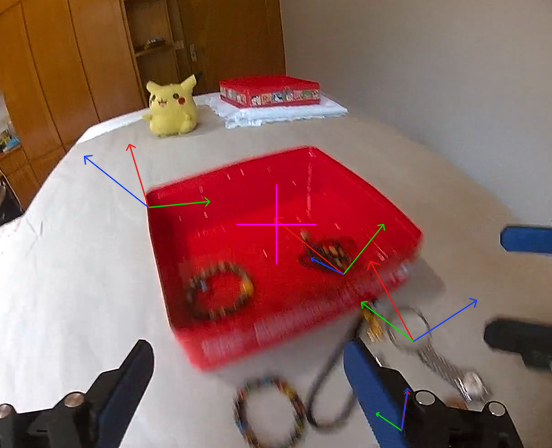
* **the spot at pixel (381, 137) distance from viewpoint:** 24.7 inches
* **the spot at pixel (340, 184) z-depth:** 14.7 inches
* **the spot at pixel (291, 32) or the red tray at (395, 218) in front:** The red tray at (395, 218)
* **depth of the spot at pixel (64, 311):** 10.3 inches
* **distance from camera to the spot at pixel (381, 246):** 12.9 inches
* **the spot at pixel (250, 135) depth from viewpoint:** 24.9 inches
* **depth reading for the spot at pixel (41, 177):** 67.7 inches
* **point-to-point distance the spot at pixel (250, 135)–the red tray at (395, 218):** 17.3 inches
